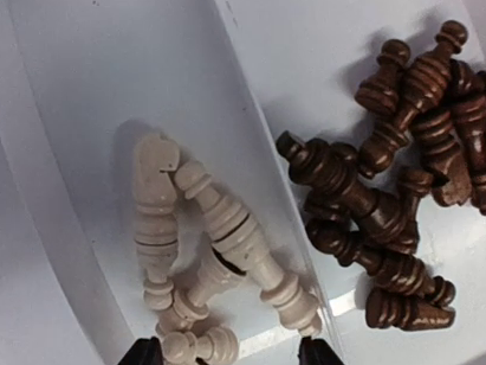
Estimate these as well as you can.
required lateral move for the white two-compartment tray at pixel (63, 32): Left.
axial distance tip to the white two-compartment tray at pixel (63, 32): 3 inches.
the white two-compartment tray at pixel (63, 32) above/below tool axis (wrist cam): Up 3 inches.
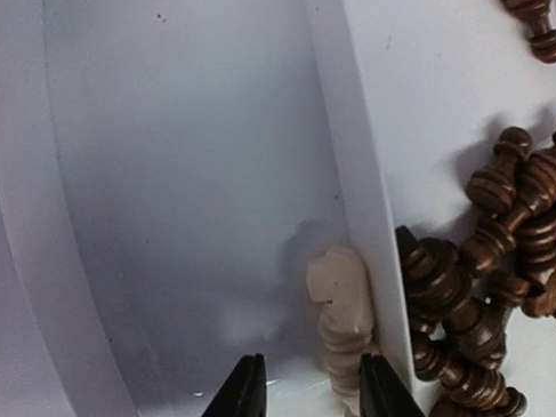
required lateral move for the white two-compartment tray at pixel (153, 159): Left.
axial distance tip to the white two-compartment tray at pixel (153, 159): 1 inch.
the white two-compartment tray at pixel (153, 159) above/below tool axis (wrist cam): Up 2 inches.
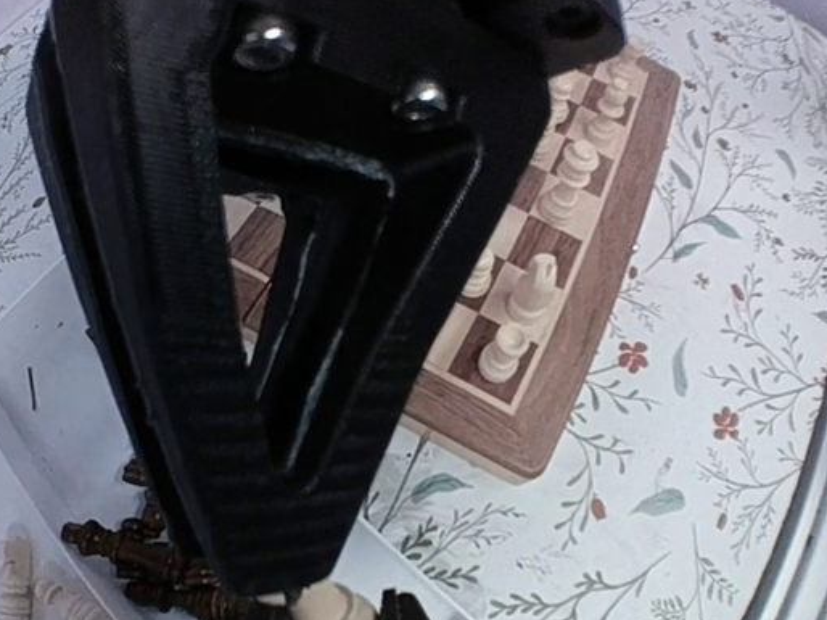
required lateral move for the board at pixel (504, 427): Right.
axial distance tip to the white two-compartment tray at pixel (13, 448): 5 inches.
